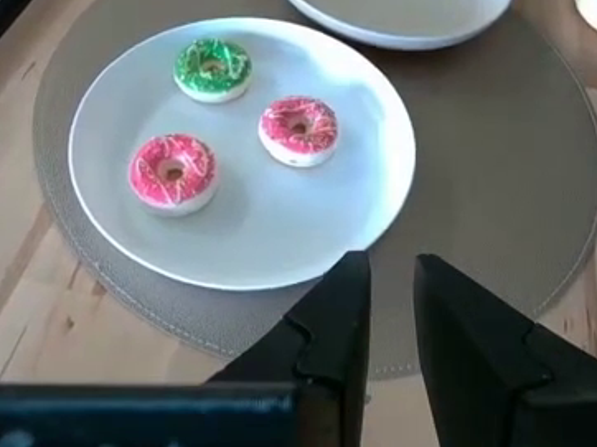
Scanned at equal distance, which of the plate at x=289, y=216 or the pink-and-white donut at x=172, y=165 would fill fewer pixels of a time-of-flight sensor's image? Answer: the pink-and-white donut
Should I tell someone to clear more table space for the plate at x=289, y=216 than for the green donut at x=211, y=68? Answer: yes
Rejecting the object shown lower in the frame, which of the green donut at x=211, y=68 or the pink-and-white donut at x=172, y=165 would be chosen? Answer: the green donut
